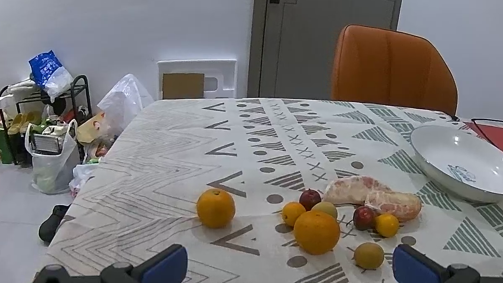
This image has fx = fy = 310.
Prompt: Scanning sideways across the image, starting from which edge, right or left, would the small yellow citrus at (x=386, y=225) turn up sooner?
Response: right

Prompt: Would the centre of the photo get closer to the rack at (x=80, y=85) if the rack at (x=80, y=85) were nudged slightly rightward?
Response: yes

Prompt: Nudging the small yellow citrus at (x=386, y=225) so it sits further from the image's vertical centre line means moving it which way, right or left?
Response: right

